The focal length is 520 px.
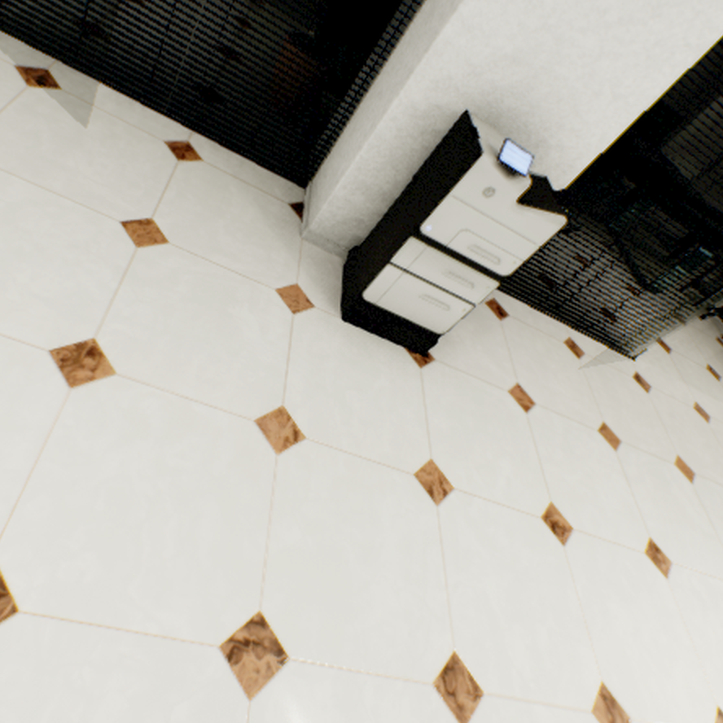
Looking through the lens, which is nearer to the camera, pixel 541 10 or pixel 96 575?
pixel 96 575

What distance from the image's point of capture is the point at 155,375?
185cm

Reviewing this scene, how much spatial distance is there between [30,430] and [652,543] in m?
3.08

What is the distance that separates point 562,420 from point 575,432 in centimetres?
10

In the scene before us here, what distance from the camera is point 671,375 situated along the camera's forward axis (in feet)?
15.5

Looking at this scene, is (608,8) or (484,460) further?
(484,460)

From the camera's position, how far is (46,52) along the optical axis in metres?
2.50

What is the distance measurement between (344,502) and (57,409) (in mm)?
1053

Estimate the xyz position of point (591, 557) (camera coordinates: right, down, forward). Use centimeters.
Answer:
(109, 93, 267)

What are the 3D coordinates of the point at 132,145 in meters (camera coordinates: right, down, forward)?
(-1.16, -1.09, 2.48)

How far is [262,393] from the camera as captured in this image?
2.09 meters

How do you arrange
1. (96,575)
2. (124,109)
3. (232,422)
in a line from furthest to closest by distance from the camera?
1. (124,109)
2. (232,422)
3. (96,575)

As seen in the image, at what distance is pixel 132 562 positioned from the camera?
1489 millimetres

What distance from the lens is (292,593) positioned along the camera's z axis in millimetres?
1712

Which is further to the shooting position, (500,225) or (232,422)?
(500,225)

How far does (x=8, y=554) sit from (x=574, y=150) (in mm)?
2707

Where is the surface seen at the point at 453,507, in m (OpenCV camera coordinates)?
(0.39, 0.62, 2.33)

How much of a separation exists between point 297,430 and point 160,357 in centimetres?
60

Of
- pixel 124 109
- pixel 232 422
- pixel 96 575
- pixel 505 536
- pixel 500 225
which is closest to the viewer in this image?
pixel 96 575

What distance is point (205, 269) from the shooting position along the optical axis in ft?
7.50

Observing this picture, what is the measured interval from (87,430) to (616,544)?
2.59 m

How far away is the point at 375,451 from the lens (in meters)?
2.25

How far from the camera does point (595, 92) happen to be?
89.8 inches
